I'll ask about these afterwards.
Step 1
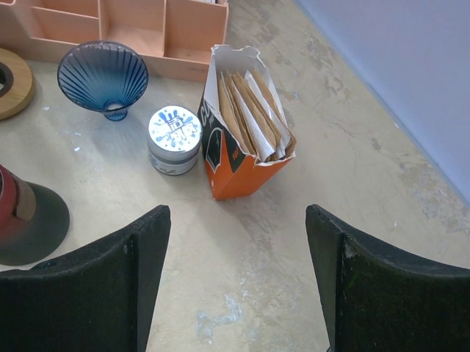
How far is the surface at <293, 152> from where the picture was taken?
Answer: 0.288 meters
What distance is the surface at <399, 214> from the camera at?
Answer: 0.451 meters
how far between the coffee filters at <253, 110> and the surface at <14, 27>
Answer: 0.308 meters
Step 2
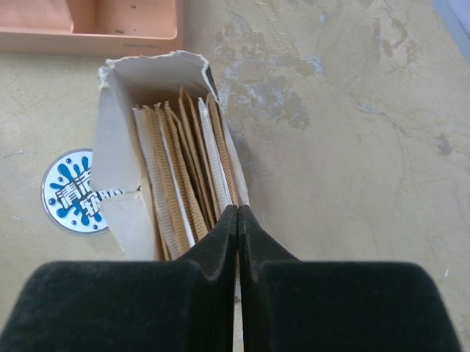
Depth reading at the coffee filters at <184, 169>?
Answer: 0.163 meters
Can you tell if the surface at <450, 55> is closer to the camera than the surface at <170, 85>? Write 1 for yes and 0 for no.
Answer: 0
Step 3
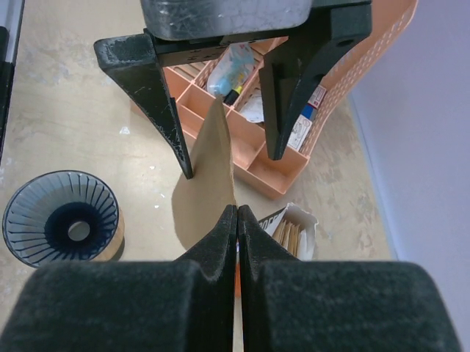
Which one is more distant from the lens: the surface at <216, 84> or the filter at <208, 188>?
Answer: the surface at <216, 84>
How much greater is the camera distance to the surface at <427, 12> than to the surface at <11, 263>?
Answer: 0.161 meters
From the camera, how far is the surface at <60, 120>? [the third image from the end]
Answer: 0.375 meters
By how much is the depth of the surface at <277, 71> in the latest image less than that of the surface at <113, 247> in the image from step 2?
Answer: 0.095 meters
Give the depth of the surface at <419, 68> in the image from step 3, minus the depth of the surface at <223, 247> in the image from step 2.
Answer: 0.492 meters
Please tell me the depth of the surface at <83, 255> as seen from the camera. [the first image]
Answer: 0.083 meters
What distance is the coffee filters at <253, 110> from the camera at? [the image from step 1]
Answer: 0.300 meters
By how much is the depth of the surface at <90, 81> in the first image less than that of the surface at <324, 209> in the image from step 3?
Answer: 0.237 meters
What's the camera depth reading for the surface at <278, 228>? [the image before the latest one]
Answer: 0.289 meters
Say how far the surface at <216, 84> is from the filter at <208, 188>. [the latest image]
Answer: 0.427 meters
